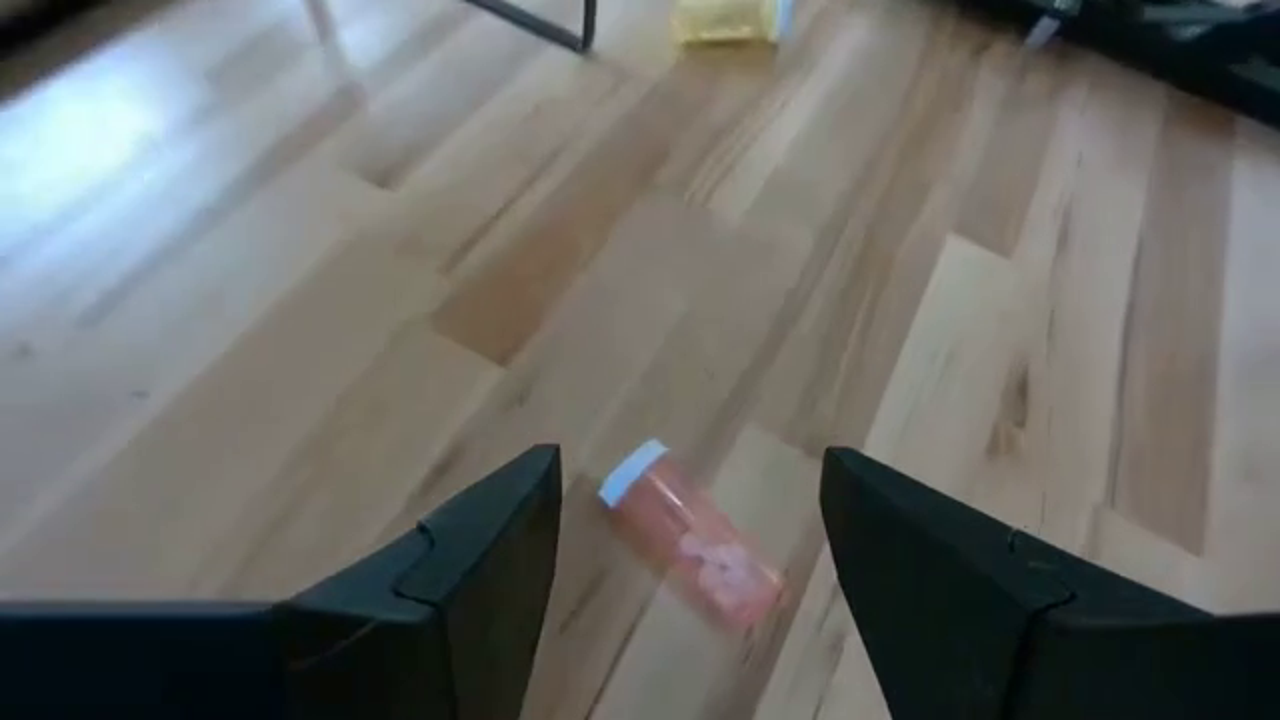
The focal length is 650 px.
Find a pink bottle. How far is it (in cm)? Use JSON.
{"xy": [683, 531], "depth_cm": 22.0}
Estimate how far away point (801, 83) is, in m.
0.35
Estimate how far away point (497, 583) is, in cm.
7.0
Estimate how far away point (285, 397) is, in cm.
22.6
